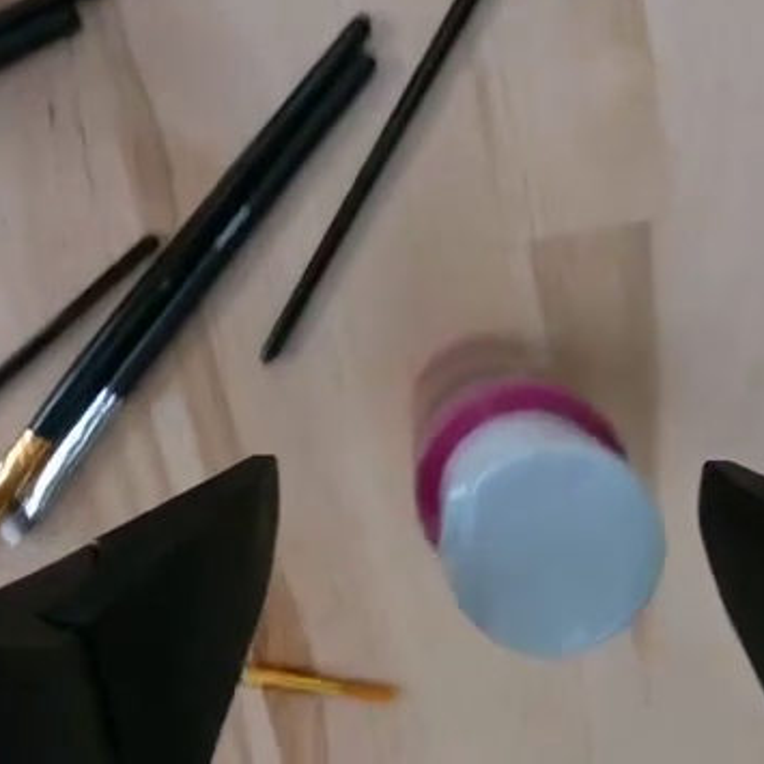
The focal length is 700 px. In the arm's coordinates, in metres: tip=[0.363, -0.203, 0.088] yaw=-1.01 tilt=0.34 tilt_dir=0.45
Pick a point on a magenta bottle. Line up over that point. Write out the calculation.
Magenta bottle: at (534, 517)
Going straight down, the gripper lands at: (493, 503)
Gap right in the picture ≈ 0.002 m
Gap up in the picture ≈ 0.003 m
Picture right, in the arm's axes = (cos(yaw), sin(yaw)) = (cos(-1.01), sin(-1.01)) = (0.532, -0.847)
Picture up, in the arm's axes = (-sin(yaw), cos(yaw)) = (0.847, 0.532)
Move = gap right * picture right + gap up * picture up = 0.002 * (0.532, -0.847) + 0.003 * (0.847, 0.532) = (0.004, 0.000) m
Goal = tip + move = (0.363, -0.203) + (0.004, 0.000) = (0.367, -0.203) m
Length of the move = sqrt(0.004^2 + 0.000^2) = 0.004 m
Lined up before moving (within 0.02 m)? 0.004 < 0.02, so yes
